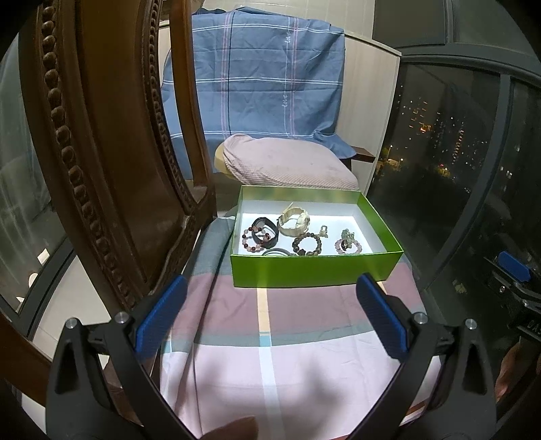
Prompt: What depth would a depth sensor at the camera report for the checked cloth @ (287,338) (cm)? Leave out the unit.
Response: 24

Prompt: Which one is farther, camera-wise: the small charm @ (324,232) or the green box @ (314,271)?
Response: small charm

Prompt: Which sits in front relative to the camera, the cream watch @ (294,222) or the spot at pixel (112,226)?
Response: spot at pixel (112,226)

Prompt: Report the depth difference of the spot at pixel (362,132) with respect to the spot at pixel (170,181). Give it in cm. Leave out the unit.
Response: 83

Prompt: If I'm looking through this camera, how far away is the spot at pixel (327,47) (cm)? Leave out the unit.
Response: 77

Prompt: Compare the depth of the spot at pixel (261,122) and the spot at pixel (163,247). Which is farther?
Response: spot at pixel (261,122)

